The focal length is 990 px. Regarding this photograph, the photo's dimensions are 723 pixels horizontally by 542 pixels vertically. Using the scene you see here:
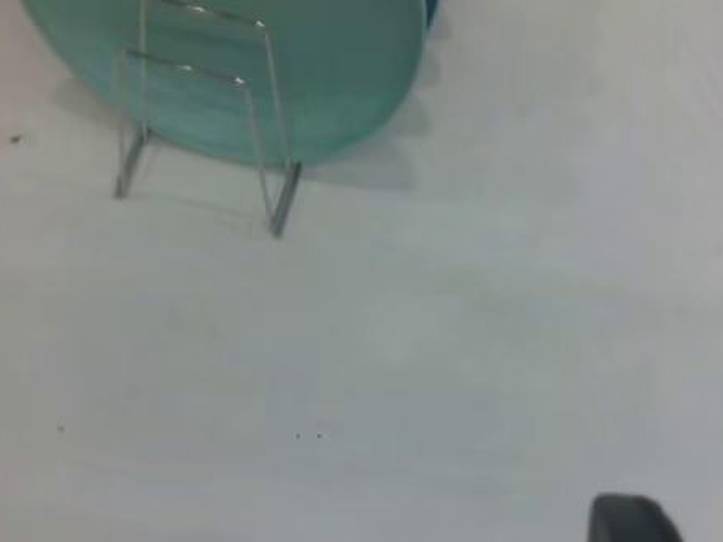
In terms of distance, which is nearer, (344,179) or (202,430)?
(202,430)

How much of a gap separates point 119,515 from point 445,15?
0.353m

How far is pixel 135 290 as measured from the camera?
484 millimetres

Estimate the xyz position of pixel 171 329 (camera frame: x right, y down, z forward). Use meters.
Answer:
(-0.091, 0.028, 0.474)

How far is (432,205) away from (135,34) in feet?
0.560

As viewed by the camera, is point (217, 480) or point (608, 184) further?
point (608, 184)

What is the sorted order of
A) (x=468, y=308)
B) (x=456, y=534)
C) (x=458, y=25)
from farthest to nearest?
(x=458, y=25)
(x=468, y=308)
(x=456, y=534)

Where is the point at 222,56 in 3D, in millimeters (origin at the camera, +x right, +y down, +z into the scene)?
(-67, -103, 481)

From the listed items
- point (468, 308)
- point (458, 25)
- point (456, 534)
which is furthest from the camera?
point (458, 25)

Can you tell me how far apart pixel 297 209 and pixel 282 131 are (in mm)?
43

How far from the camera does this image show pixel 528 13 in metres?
0.612

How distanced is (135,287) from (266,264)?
6.5 cm

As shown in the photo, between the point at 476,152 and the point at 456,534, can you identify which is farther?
the point at 476,152

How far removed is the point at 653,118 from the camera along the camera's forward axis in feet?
1.878

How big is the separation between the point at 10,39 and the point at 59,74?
3.8 centimetres

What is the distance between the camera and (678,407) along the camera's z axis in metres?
0.470

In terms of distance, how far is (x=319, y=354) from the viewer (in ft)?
1.549

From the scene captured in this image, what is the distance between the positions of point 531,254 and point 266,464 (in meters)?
0.178

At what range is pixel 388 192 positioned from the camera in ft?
1.736

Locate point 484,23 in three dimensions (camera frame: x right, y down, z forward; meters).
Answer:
(0.074, -0.148, 0.605)

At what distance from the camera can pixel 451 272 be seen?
503 mm

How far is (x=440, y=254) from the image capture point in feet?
1.671

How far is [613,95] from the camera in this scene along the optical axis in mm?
580
